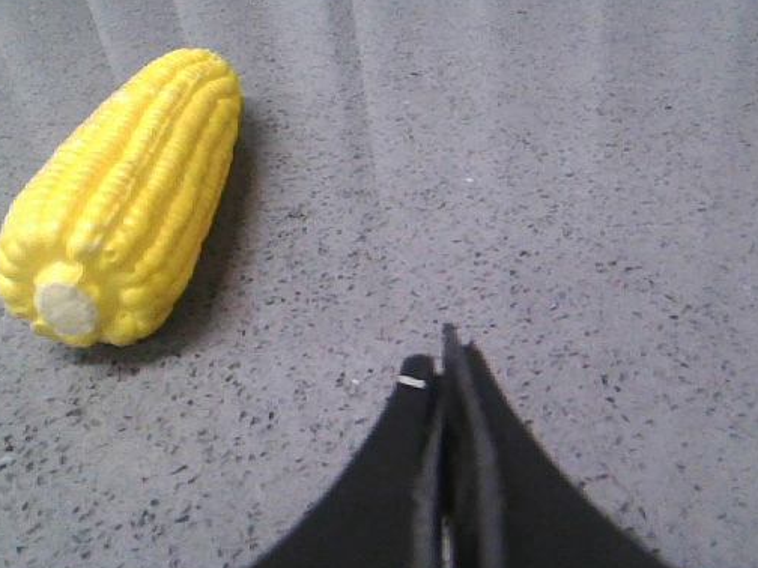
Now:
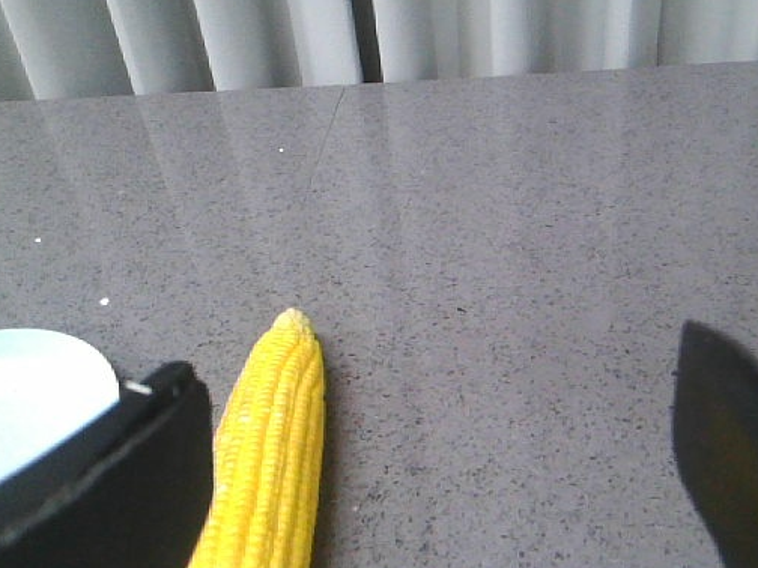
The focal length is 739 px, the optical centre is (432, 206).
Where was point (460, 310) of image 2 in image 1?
[415, 74]
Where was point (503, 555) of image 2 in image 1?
[454, 256]
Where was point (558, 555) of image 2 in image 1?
[524, 253]
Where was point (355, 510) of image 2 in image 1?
[271, 227]
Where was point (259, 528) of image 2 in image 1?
[119, 172]
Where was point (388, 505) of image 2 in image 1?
[313, 222]
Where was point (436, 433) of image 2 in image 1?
[378, 164]
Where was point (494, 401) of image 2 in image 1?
[450, 138]
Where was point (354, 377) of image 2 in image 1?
[282, 127]
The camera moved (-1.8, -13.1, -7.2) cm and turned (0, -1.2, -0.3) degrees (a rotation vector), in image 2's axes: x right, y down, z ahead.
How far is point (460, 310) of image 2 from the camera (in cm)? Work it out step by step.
In image 1: (415, 74)
Lens distortion: small
Corrected for the turn = (415, 74) rotated by (0, 1.2, 0.3) degrees = (431, 74)
Parallax in y = 74 - 310 = -236 px
Pixels from centre = 74 - 206 = -132 px
Depth = (focal length × move down - pixels from centre × move ahead) / parallax = (739 × (-13.1) - (-132) × (-7.2)) / (-236) = (-9680.9 - 950.4) / (-236) = -10631.3 / (-236) = 45.0 cm
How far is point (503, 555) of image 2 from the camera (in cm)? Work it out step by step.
In image 1: (454, 256)
Lens distortion: small
Corrected for the turn = (454, 256) rotated by (0, 1.2, 0.3) degrees = (469, 256)
Parallax in y = 256 - 555 = -299 px
Pixels from centre = 256 - 206 = 50 px
Depth = (focal length × move down - pixels from centre × move ahead) / parallax = (739 × (-13.1) - 50 × (-7.2)) / (-299) = (-9680.9 - (-360)) / (-299) = -9320.9 / (-299) = 31.2 cm
